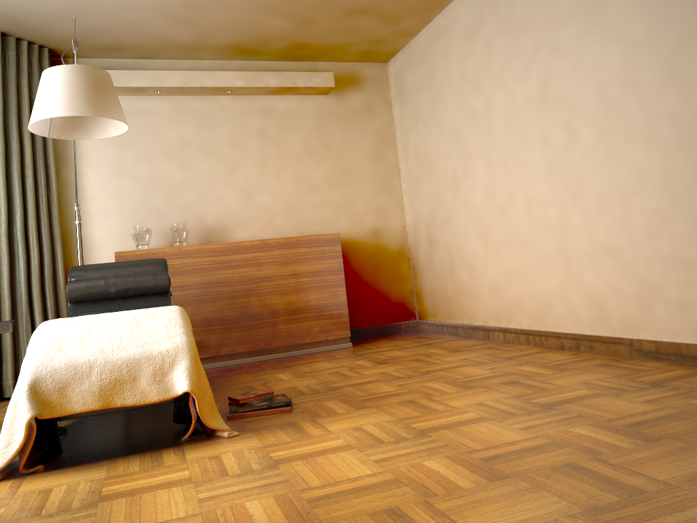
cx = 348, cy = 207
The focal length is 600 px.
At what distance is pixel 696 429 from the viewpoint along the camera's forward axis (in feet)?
5.89

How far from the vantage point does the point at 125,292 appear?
138 inches

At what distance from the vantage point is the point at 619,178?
303 centimetres

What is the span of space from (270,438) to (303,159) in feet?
10.7

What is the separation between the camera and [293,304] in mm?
4569

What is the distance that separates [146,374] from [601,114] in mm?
2498

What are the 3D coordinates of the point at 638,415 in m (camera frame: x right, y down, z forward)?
(0.97, 0.69, 2.01)

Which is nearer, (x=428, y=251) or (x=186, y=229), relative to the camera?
(x=186, y=229)

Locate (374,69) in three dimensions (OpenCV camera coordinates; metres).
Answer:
(0.24, -1.27, 5.56)

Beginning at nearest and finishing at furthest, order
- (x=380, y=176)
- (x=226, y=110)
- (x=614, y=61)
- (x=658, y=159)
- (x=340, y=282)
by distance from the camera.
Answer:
(x=658, y=159), (x=614, y=61), (x=340, y=282), (x=226, y=110), (x=380, y=176)

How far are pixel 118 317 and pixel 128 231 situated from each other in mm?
2272

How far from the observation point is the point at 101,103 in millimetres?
2824

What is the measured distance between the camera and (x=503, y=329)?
4.08 metres

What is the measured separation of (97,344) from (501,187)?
269 cm

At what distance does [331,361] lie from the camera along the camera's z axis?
405 centimetres

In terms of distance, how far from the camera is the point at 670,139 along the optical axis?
8.93 feet

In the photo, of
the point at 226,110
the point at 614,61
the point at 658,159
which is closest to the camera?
the point at 658,159

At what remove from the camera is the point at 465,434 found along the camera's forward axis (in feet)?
6.55

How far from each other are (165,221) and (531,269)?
2806 millimetres

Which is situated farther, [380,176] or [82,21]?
[380,176]

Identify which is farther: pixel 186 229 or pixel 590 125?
pixel 186 229

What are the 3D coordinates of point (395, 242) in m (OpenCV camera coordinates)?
(0.42, 0.31, 5.39)

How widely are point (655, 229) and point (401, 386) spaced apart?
1.42 metres
